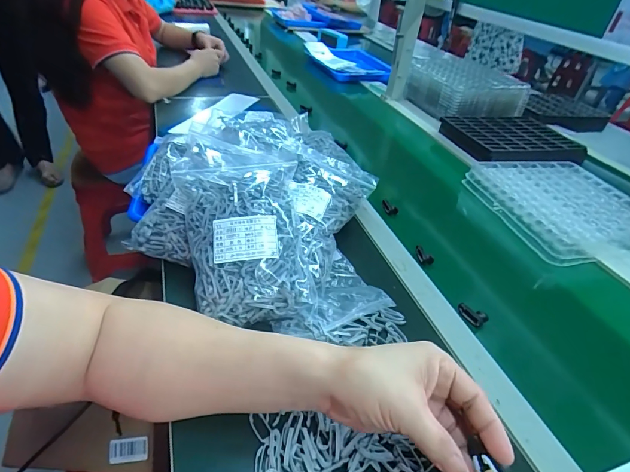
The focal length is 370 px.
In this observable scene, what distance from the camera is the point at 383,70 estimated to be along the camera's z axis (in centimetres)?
122.7

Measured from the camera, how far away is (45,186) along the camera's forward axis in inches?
71.42

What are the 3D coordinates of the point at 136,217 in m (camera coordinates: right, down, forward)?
(-0.250, -0.025, 0.517)

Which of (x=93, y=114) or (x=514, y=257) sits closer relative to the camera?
(x=514, y=257)

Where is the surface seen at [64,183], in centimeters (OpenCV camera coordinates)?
(-121.6, -25.7, 180.2)

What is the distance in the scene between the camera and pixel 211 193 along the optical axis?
43.8cm

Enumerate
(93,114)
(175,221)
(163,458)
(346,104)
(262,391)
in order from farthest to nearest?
(346,104), (93,114), (163,458), (175,221), (262,391)

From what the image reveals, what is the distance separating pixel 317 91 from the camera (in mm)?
1499

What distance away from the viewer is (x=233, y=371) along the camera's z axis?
30.2cm

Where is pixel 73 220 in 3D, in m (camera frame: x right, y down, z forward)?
(-1.228, -0.077, 1.882)

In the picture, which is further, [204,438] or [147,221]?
[147,221]

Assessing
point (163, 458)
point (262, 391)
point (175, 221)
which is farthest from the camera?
point (163, 458)

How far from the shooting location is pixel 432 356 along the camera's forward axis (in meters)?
0.285

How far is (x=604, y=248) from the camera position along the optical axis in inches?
22.05

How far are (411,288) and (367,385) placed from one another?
248 millimetres

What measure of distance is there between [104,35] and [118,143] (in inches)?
13.01

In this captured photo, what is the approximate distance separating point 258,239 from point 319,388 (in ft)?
0.604

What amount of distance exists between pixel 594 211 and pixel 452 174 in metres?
0.414

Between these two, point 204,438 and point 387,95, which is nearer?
point 204,438

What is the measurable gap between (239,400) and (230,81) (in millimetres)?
1133

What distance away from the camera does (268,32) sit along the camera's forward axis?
6.485 ft

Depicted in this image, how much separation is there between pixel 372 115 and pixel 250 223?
0.954m

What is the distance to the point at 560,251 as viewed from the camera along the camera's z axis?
55.6 cm
